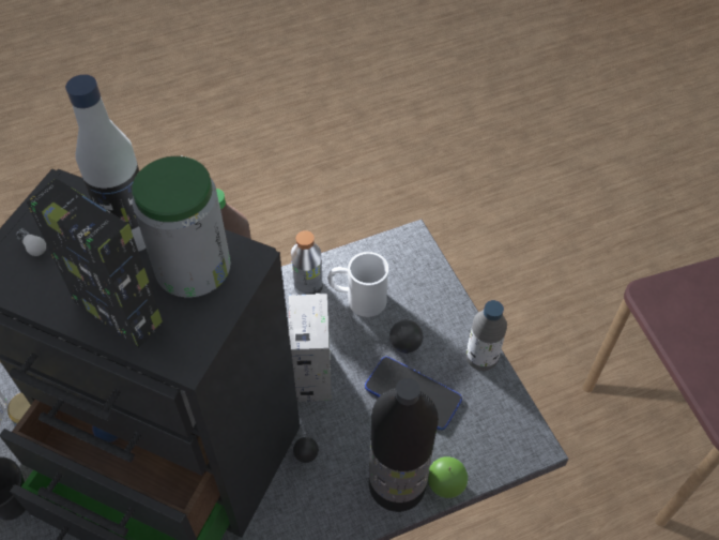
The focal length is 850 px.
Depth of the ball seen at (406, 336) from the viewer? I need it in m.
1.40 m.
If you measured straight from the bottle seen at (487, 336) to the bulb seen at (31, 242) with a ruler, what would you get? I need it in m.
0.70 m.
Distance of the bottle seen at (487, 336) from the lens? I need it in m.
1.34 m.
